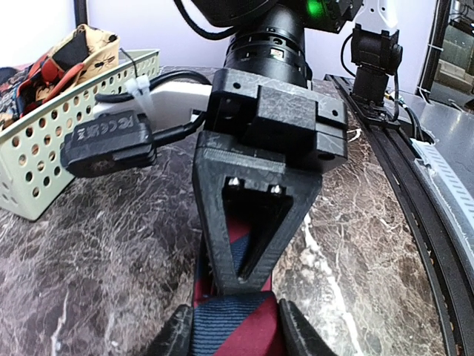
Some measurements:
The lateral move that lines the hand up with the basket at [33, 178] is 15.7 cm to the left.
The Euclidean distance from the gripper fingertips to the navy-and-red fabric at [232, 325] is 1.2 cm.
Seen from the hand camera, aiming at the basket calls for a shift up.
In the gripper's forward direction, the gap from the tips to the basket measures 8.1 cm.
